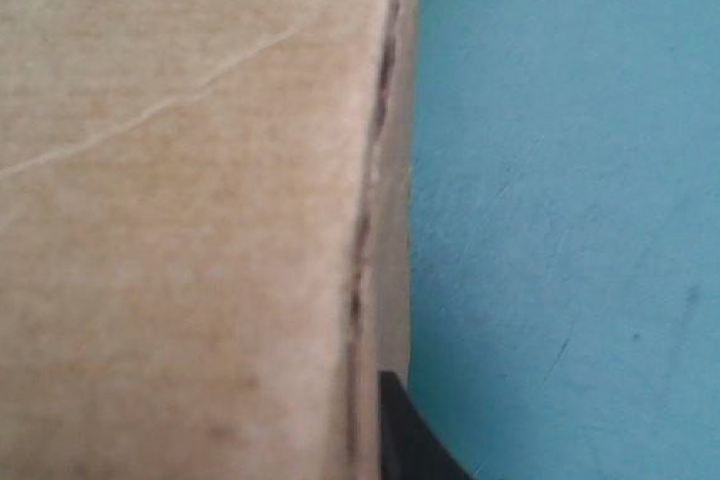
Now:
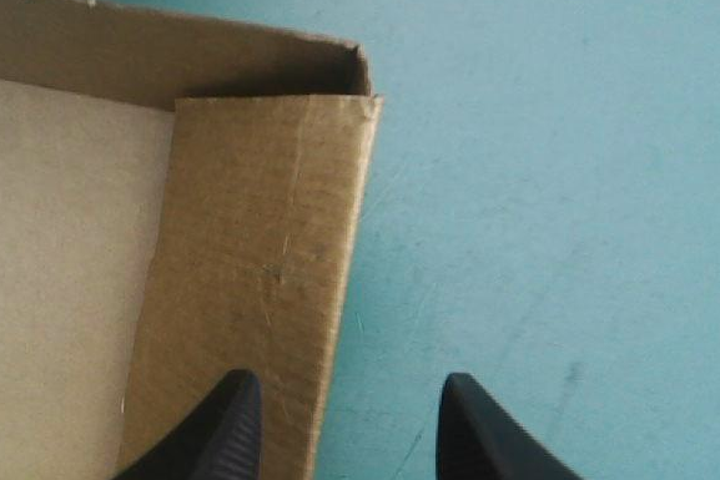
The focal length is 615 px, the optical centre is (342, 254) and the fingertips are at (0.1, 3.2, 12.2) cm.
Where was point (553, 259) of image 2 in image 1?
[664, 208]
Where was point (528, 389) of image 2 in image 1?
[655, 307]
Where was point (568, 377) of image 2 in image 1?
[689, 298]
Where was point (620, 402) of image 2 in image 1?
out of view
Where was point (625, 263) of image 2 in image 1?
out of view
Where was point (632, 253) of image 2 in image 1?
out of view
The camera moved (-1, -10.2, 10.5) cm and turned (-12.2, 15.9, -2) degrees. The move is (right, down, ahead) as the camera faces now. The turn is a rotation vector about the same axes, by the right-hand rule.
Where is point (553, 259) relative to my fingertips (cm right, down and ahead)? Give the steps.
Same point in image 1: (664, 208)
Lens distortion: small
Without the rotation = (664, 208) rotated by (12.2, -15.9, 2) degrees = (480, 91)
Parallax in y = 91 - 259 = -168 px
Pixels from centre = 91 - 254 = -163 px
Depth = (focal length * move down - pixels from centre * move ahead) / parallax = (615 * (-10.2) - (-163) * 10.5) / (-168) = (-6273 - (-1711.5)) / (-168) = -4561.5 / (-168) = 27.2 cm
Right of the camera = (x - centre x) * depth / focal length = (553 - 342) * 27.2 / 615 = 9.3 cm
Down from the camera = (y - centre y) * depth / focal length = (259 - 254) * 27.2 / 615 = 0.2 cm
Offset = (right, down, depth) - fingertips = (9.3, 0.2, 27.2) - (0.1, 3.2, 12.2) = (9.2, -3.0, 15.0) cm
Would the fingertips close on that exact spot? no
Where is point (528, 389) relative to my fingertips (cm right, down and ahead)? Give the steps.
Same point in image 1: (655, 307)
Lens distortion: small
Without the rotation = (655, 307) rotated by (12.2, -15.9, 2) degrees = (463, 183)
Parallax in y = 183 - 389 = -206 px
Pixels from centre = 183 - 254 = -71 px
Depth = (focal length * move down - pixels from centre * move ahead) / parallax = (615 * (-10.2) - (-71) * 10.5) / (-206) = (-6273 - (-745.5)) / (-206) = -5527.5 / (-206) = 26.8 cm
Right of the camera = (x - centre x) * depth / focal length = (528 - 342) * 26.8 / 615 = 8.1 cm
Down from the camera = (y - centre y) * depth / focal length = (389 - 254) * 26.8 / 615 = 5.9 cm
Offset = (right, down, depth) - fingertips = (8.1, 5.9, 26.8) - (0.1, 3.2, 12.2) = (8.0, 2.7, 14.6) cm
Would the fingertips close on that exact spot? no
